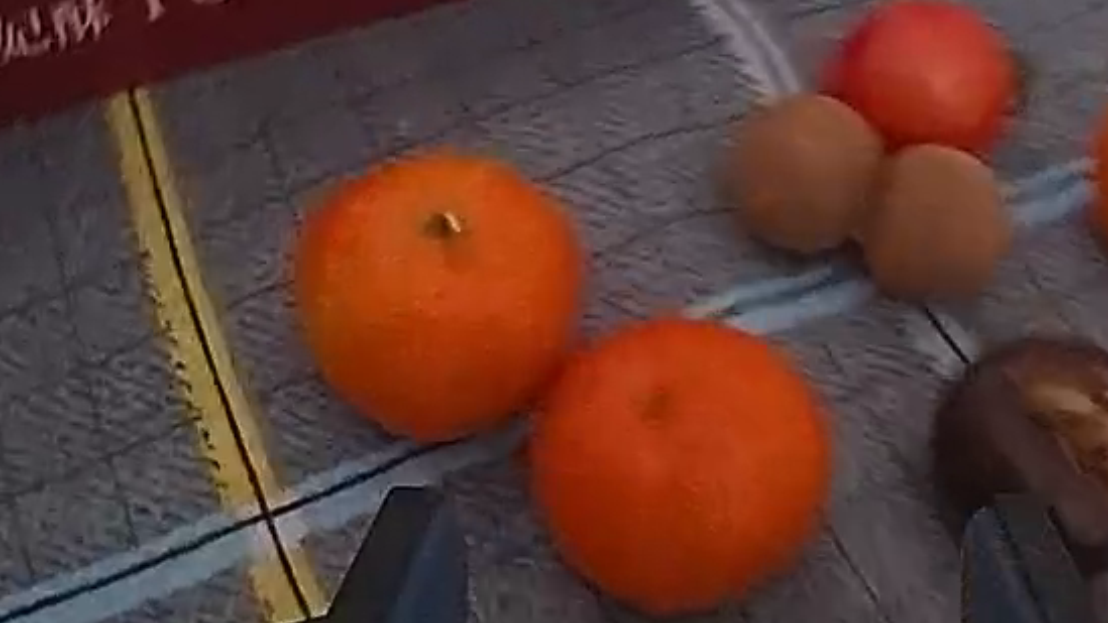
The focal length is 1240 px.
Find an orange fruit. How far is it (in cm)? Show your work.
Pixel: (438, 271)
Edges: (305, 339), (580, 248)
Apparent size = √((580 − 305)² + (339 − 248)²) = 290 px
Actual size ≈ 4.1 cm
Depth = focal length × actual size ÷ apparent size = 1240 × 4.1 ÷ 290 = 17.5 cm
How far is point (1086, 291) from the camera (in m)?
0.210
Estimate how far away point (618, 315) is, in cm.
19.6
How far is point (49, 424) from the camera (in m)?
0.170
